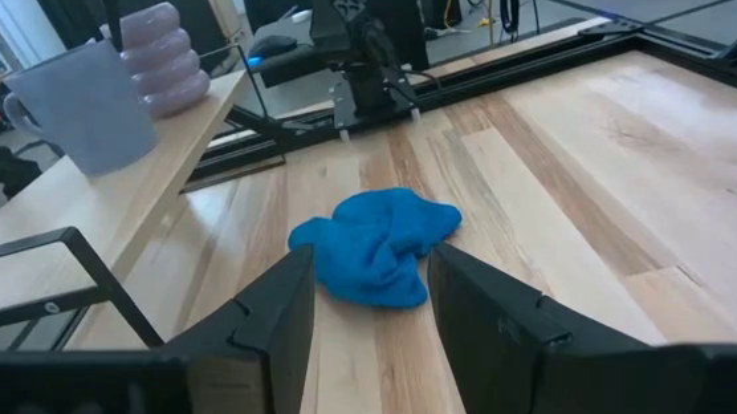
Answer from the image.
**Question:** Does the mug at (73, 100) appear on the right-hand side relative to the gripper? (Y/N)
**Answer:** N

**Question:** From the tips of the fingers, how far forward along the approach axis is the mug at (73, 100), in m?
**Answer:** 0.245m

